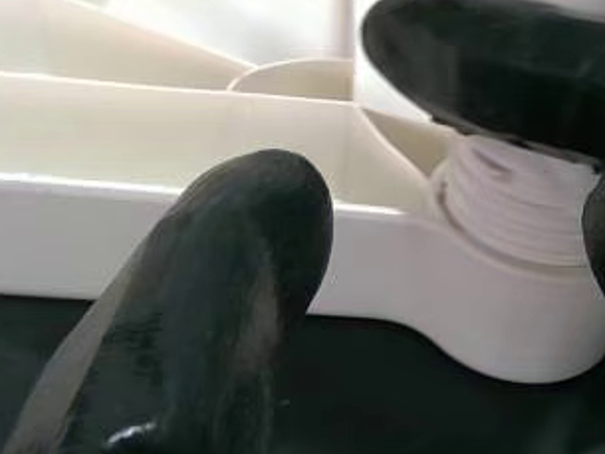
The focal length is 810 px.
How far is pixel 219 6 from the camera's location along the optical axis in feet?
1.109

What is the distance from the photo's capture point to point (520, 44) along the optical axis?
0.472 feet

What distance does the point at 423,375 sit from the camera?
207mm

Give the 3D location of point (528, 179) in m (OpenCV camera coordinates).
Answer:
(0.048, -0.010, 0.168)

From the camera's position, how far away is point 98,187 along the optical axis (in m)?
0.198

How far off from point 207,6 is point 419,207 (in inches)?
7.02

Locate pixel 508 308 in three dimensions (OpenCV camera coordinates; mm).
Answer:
(50, 20, 191)

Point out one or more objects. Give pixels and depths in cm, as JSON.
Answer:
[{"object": "corner socket", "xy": [526, 258], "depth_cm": 18.1}]

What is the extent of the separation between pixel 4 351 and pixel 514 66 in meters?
0.134

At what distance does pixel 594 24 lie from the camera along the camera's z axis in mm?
138

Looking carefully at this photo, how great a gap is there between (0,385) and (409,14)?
0.122 metres

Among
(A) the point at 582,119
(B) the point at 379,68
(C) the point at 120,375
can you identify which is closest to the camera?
(C) the point at 120,375

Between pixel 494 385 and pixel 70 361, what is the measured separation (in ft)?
0.518

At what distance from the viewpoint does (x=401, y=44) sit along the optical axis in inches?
6.40

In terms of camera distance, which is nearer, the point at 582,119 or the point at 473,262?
the point at 582,119

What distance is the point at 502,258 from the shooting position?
183 mm

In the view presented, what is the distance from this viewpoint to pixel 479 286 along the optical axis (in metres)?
0.191

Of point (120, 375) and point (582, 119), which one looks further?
point (582, 119)
